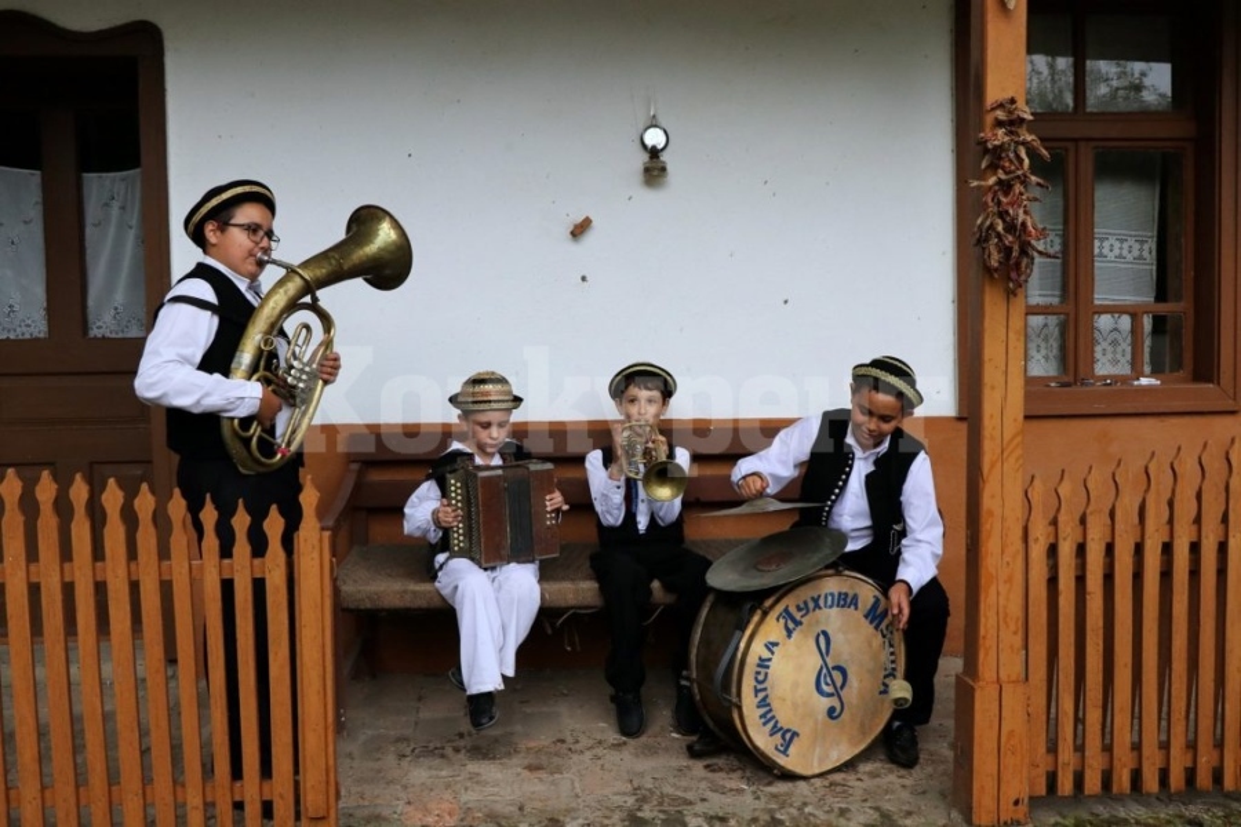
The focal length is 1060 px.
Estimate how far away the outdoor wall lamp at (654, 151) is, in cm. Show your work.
Edge pixels: (652, 108), (659, 183)
Physical size ≈ 36.2 cm
Apparent size = sqrt((659 - 652)^2 + (183 - 108)^2) = 75 px
Distance from the camera = focal length * physical size / apparent size = 1060 * 36.2 / 75 = 511.6 cm
